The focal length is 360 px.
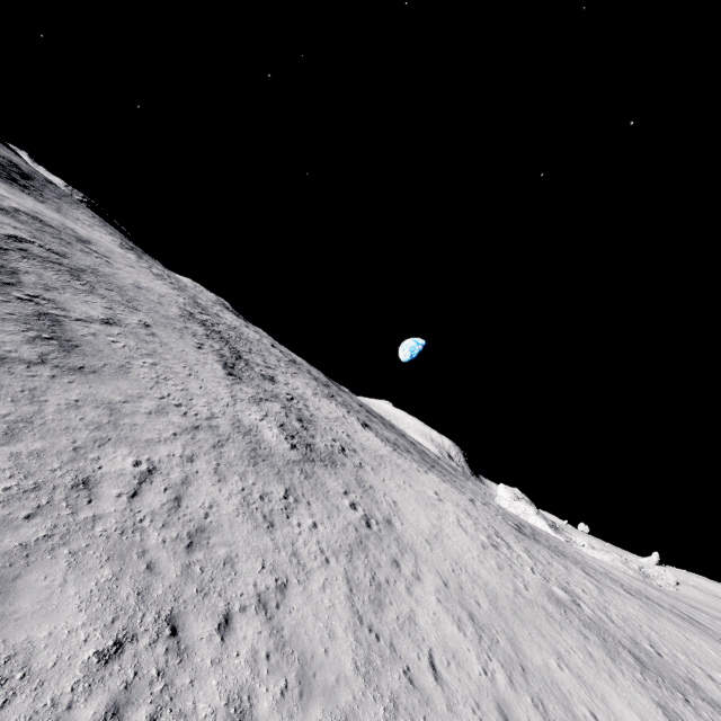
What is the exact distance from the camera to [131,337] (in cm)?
1953

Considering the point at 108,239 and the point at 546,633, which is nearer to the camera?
the point at 546,633

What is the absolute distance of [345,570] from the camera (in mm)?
11422

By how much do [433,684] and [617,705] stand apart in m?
8.21

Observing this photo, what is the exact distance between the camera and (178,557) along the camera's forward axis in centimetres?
838

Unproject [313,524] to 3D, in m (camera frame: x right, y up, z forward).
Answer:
(-1.67, -5.87, 12.91)

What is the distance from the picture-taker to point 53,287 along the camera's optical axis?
62.5 feet

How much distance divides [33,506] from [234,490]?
5461 millimetres

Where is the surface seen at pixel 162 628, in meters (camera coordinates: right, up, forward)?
(-3.72, -5.03, 6.78)

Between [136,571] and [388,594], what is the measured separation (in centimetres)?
747

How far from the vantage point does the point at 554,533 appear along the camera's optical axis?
58.5m

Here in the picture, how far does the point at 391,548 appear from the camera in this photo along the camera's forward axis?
14.5 meters

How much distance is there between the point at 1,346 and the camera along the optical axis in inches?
461

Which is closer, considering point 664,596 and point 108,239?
point 664,596

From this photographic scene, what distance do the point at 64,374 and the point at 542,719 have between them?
18.0m

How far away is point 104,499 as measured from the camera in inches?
341

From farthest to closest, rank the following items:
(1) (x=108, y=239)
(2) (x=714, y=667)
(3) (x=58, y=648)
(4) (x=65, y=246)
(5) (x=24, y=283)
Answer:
(1) (x=108, y=239) → (4) (x=65, y=246) → (2) (x=714, y=667) → (5) (x=24, y=283) → (3) (x=58, y=648)

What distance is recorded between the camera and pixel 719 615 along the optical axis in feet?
151

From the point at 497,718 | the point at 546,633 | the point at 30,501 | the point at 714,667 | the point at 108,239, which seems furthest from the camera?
the point at 108,239

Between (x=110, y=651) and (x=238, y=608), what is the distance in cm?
258

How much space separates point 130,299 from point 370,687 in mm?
28415

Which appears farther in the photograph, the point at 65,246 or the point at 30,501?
the point at 65,246

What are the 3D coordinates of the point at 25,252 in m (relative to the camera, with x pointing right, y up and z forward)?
(-19.77, 6.35, 21.27)
